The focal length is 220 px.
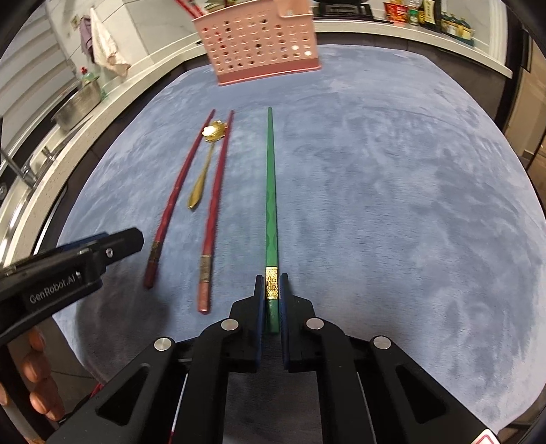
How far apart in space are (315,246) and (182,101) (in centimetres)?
36.7

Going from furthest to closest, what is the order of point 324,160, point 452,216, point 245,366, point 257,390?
point 324,160, point 452,216, point 257,390, point 245,366

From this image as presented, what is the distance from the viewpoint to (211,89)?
0.33m

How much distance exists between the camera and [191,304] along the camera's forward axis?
132mm

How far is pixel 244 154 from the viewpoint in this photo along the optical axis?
7.87 inches

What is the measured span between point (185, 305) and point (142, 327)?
46 mm

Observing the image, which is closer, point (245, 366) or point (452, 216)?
point (245, 366)

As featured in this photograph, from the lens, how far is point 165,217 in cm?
17.5

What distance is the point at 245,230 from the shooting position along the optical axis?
6.04 inches

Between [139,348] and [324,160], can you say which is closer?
[139,348]

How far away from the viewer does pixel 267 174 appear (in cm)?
17.5

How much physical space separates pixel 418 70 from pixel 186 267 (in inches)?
18.82

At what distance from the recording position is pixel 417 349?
0.280 ft

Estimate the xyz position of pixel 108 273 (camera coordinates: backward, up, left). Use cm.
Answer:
(-16.4, -4.9, 16.3)

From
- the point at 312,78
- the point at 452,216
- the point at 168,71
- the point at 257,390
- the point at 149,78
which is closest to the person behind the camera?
the point at 257,390

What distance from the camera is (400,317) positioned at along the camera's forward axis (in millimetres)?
99

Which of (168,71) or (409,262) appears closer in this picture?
(409,262)

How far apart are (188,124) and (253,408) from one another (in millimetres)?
320

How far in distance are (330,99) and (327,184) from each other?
0.14 m

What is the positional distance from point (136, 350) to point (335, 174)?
8.21 inches

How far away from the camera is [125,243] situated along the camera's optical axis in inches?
4.75

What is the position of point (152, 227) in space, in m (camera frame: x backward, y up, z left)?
(-0.178, -0.004, 0.111)

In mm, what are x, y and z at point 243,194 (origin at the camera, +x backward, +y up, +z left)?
(-172, 22, 24)
